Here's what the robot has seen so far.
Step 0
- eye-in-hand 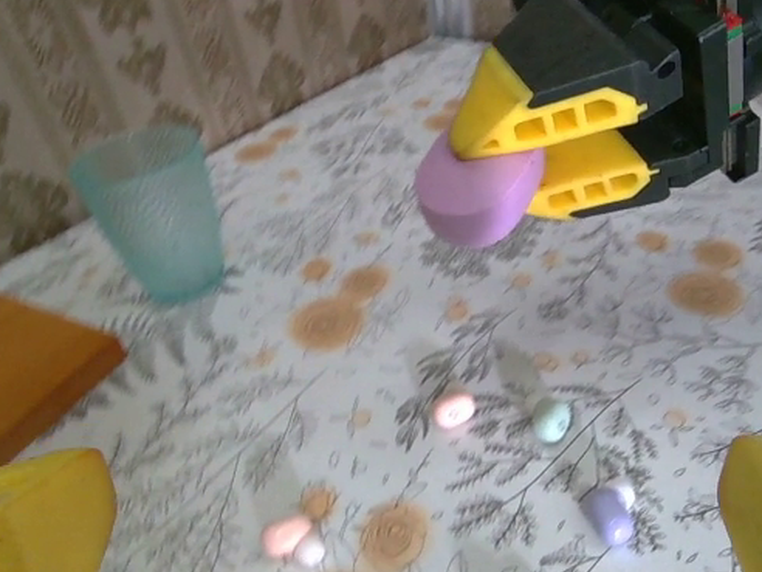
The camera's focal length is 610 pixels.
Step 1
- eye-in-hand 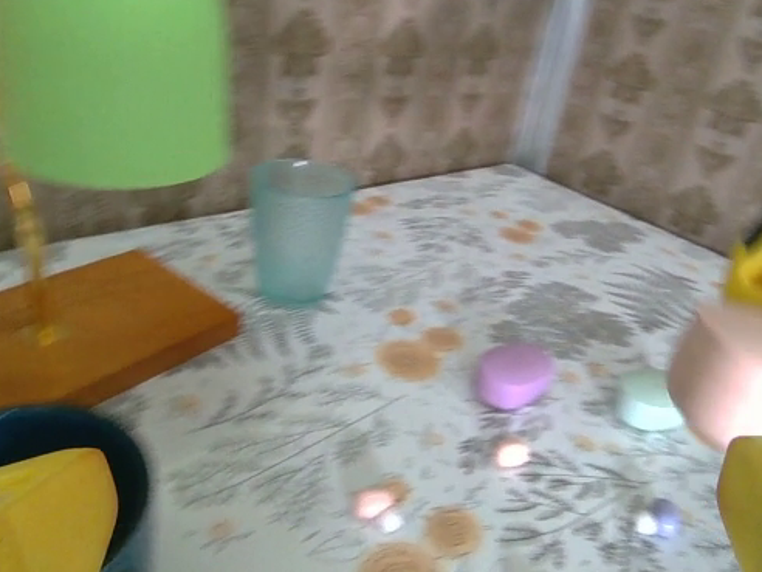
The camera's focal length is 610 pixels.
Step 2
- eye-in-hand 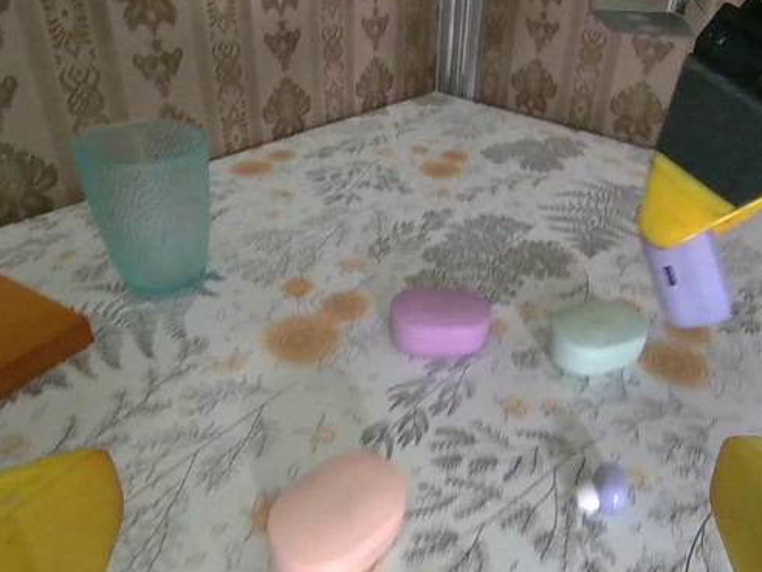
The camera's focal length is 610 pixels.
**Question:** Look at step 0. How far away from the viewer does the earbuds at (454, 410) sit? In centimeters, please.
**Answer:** 28.4

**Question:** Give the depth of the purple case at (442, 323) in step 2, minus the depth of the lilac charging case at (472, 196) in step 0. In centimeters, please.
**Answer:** 12.7

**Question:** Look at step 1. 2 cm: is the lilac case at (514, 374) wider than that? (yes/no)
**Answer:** Yes.

